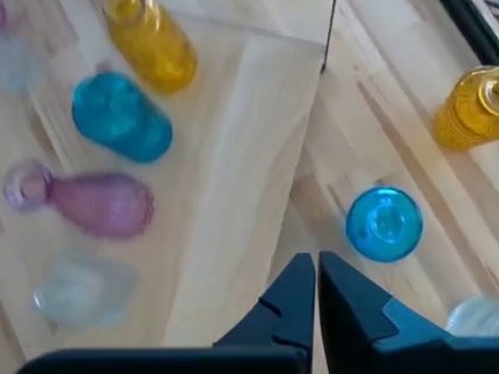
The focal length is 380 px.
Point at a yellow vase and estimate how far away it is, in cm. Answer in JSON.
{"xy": [483, 112], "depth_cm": 34.7}
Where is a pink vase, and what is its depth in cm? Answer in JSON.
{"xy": [102, 199], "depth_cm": 32.6}
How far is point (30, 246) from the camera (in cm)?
44.2
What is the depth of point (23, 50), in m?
0.471
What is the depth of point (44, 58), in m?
0.469
